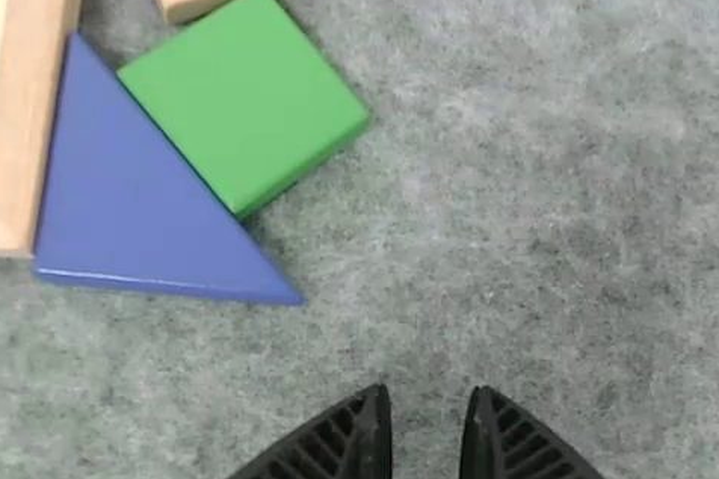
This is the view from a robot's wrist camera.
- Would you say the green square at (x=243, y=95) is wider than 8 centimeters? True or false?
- false
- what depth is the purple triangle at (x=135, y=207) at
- It's roughly 12.8 centimeters from the lens.
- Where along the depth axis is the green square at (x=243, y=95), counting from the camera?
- Depth: 13.7 centimeters.
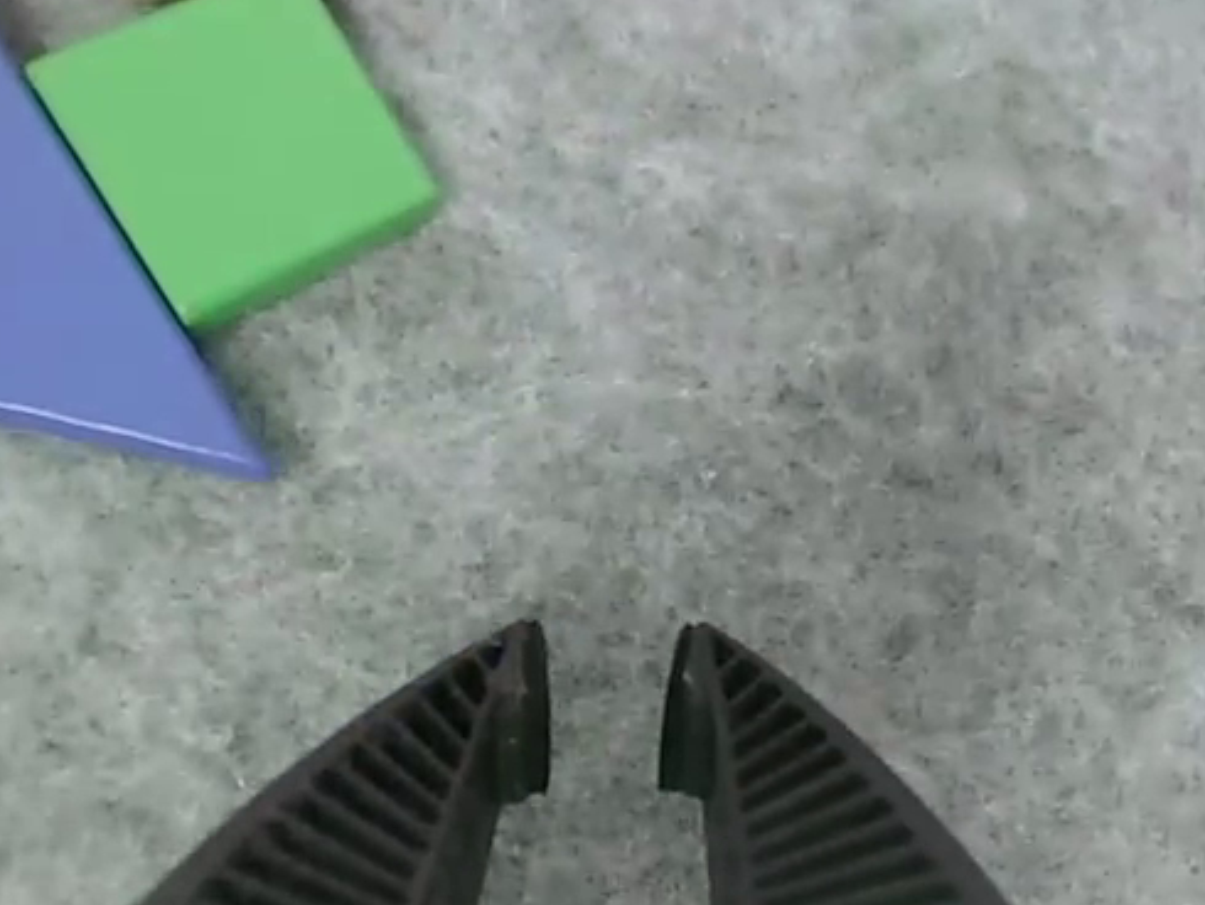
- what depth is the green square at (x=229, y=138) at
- It's roughly 13.5 centimeters from the lens.
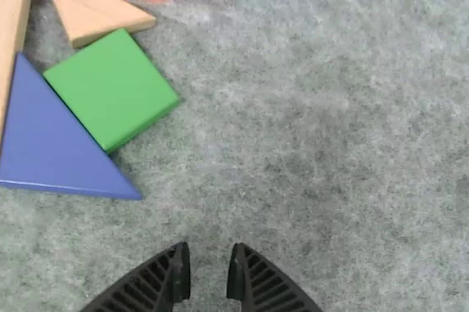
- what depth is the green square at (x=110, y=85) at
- It's roughly 13.7 centimeters from the lens.
